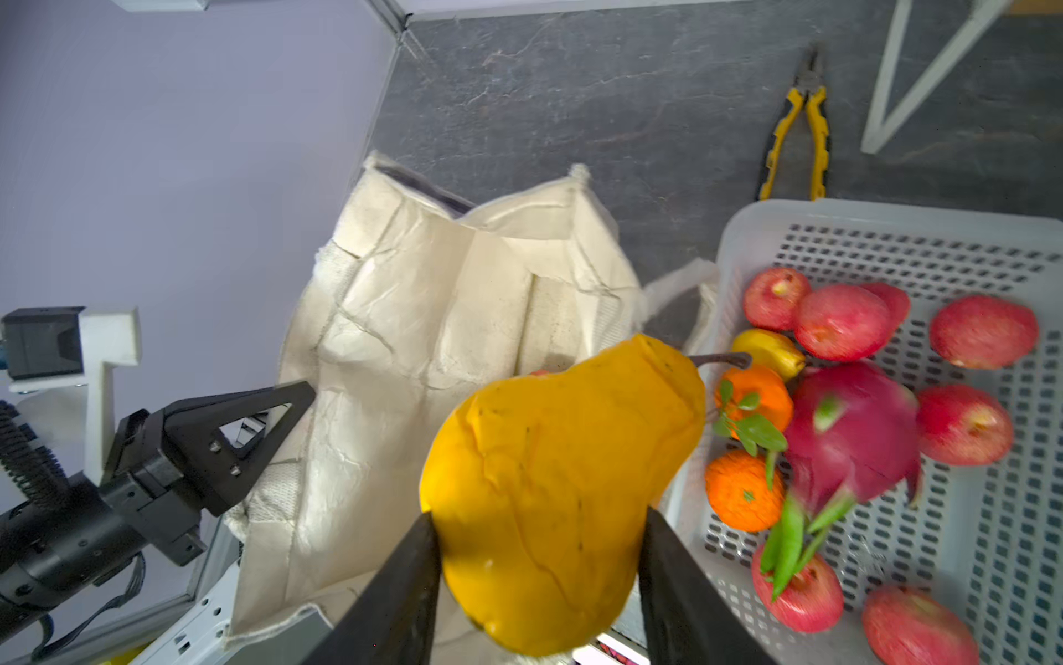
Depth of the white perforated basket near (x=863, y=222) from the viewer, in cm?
29.1 cm
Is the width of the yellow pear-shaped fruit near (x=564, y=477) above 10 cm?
Nope
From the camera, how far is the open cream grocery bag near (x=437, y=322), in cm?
38.2 cm
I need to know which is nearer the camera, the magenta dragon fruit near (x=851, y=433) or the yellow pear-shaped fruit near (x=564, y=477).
The yellow pear-shaped fruit
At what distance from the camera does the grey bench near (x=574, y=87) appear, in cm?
52.9 cm
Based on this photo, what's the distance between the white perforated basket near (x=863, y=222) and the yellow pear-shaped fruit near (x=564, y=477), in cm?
34.3 cm
